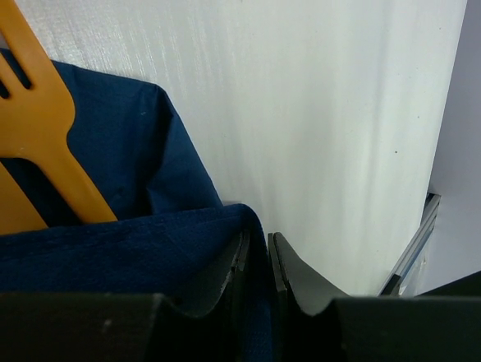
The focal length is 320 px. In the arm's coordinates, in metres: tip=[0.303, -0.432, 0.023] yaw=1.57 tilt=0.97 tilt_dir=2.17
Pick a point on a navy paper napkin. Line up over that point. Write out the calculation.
Navy paper napkin: pixel (123, 247)
Going straight down, the gripper lands at: (240, 232)
Error right in the image: about -0.061 m
Error up in the image: about 0.024 m, after correcting for the viewing angle (in raw pixels, the point is below the landing spot)
Image right, in the arm's axes = (cos(yaw), sin(yaw)) = (cos(1.57), sin(1.57)) = (0.001, 1.000)
Image up, in the arm's axes = (-sin(yaw), cos(yaw)) = (-1.000, 0.001)
Move = error right * image right + error up * image up = -0.061 * (0.001, 1.000) + 0.024 * (-1.000, 0.001) = (-0.024, -0.061) m
New position = tip + move = (0.303, -0.432) + (-0.024, -0.061) = (0.279, -0.493) m
Distance to move = sqrt((-0.024)^2 + (-0.061)^2) = 0.066 m
Already lined up (within 0.02 m)? 0.066 >= 0.02, so no
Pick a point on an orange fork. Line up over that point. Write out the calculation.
Orange fork: pixel (41, 123)
Going straight down, the gripper lands at: (240, 232)
Error right in the image: about -0.074 m
Error up in the image: about 0.062 m
Image right, in the arm's axes = (cos(yaw), sin(yaw)) = (cos(1.57), sin(1.57)) = (0.001, 1.000)
Image up, in the arm's axes = (-sin(yaw), cos(yaw)) = (-1.000, 0.001)
Move = error right * image right + error up * image up = -0.074 * (0.001, 1.000) + 0.062 * (-1.000, 0.001) = (-0.062, -0.074) m
New position = tip + move = (0.303, -0.432) + (-0.062, -0.074) = (0.241, -0.506) m
Distance to move = sqrt((-0.062)^2 + (-0.074)^2) = 0.097 m
Already lined up (within 0.02 m)? 0.097 >= 0.02, so no
